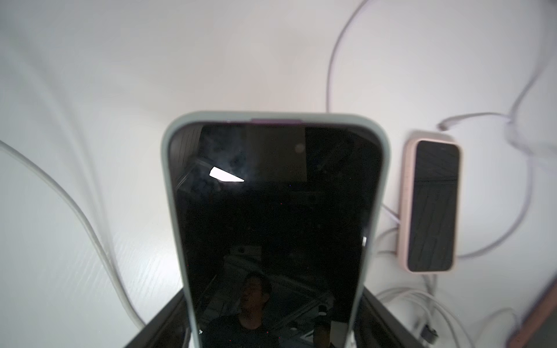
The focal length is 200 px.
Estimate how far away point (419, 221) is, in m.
0.231
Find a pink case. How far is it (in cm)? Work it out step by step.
Pixel: (431, 204)
Opposite edges: (399, 201), (458, 204)
Apparent span = √((458 - 399)² + (204 - 201)²) = 59 px
Real span ≈ 6.8 cm
Distance from the camera = focal length × real span / apparent span = 200 × 6.8 / 59 = 23.1 cm
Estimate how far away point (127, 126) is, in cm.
18.4
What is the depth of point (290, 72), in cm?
20.4
